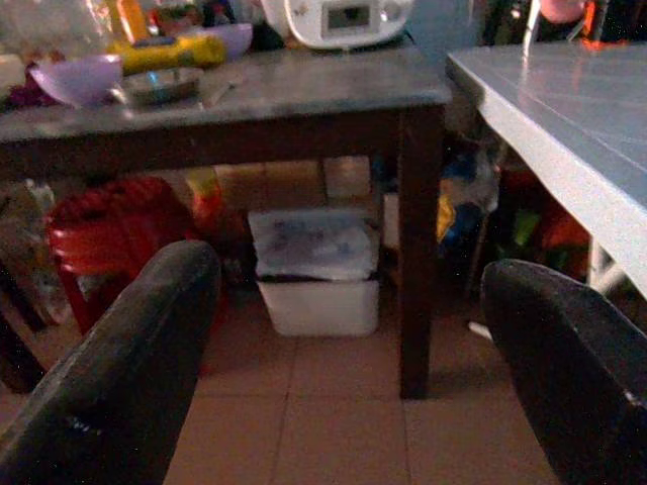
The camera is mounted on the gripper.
Input: What's the length of the vector from the point at column 326, row 457 to the point at column 286, row 222?
1. 411 mm 2. 611 mm 3. 186 mm 4. 276 mm
Output: 2
Input: What's the length of the vector from the point at column 422, row 387 to the point at column 557, row 126?
1. 711 mm 2. 1409 mm
Output: 1
Input: What's the length of the vector from the point at column 66, row 267 to the point at column 594, row 204?
1. 608 mm 2. 2751 mm 3. 1006 mm 4. 1663 mm
Output: 3
Input: Guess how far the point at column 37, row 35 is from the lens.
1. 554 mm 2. 1141 mm
Output: 2
Input: Tell me the distance from the camera to the point at column 422, row 387.
1. 1492 mm 2. 939 mm 3. 591 mm
Output: 2
Input: More than 490 mm between the camera and the point at column 66, row 267?
1. Yes 2. No
Output: 1
Input: the point at column 557, row 126 or the point at column 286, row 222 nearer to camera
1. the point at column 286, row 222 2. the point at column 557, row 126
Output: 2
